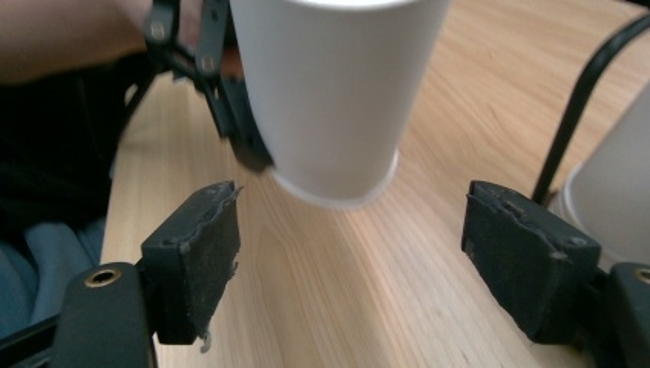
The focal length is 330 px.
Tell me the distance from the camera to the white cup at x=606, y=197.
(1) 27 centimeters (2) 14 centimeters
(2) 14 centimeters
